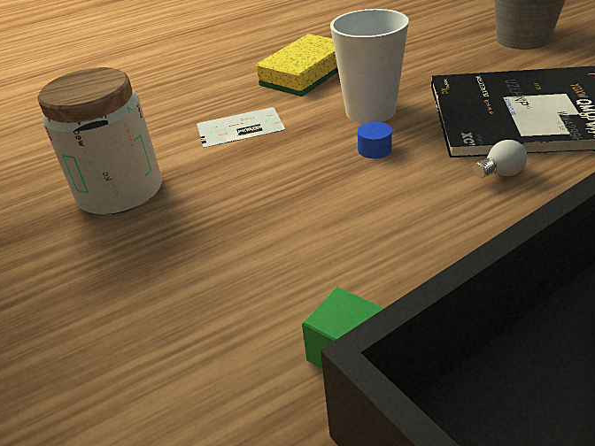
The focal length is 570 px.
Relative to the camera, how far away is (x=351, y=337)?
0.274m

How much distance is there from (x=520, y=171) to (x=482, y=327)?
7.61 inches

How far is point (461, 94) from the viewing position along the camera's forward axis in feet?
1.925

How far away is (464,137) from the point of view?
0.522 m

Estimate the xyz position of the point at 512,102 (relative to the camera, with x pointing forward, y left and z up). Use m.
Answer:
(0.564, -0.211, 0.119)

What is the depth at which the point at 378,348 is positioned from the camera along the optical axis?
27.5cm

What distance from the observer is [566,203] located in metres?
0.337

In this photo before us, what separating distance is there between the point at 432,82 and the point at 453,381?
39.1 centimetres

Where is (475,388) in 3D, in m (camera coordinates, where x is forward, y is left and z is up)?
(0.328, -0.102, -0.095)

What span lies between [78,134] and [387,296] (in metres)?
0.266

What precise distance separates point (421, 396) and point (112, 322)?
0.706 feet

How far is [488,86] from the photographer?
1.951 ft

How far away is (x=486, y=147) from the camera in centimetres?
51.3

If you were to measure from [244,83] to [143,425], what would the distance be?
1.491 feet

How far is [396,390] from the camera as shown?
249 millimetres

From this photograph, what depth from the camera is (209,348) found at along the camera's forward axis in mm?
374

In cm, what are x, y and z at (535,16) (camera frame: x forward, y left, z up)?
(65.3, -27.0, 23.5)
